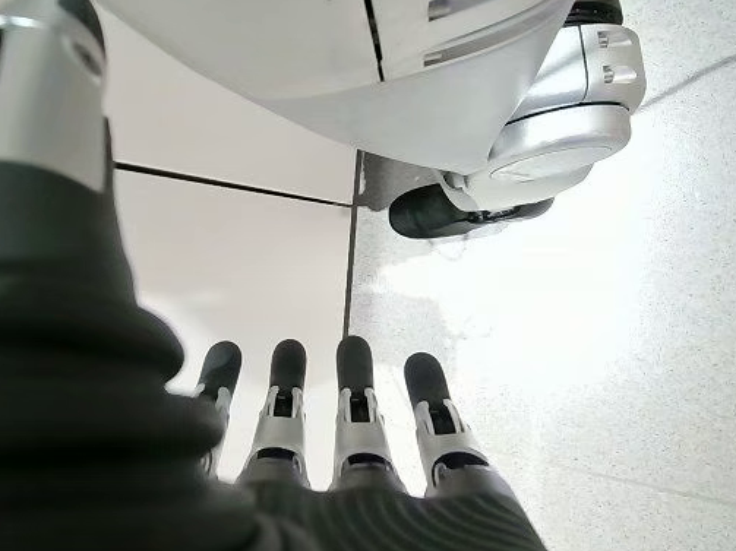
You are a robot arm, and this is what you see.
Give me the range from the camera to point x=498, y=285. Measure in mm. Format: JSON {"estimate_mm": 596}
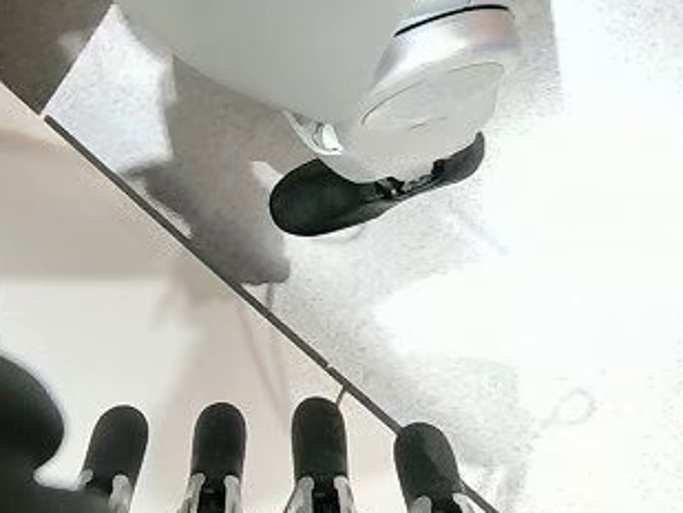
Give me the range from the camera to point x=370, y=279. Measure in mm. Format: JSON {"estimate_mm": 620}
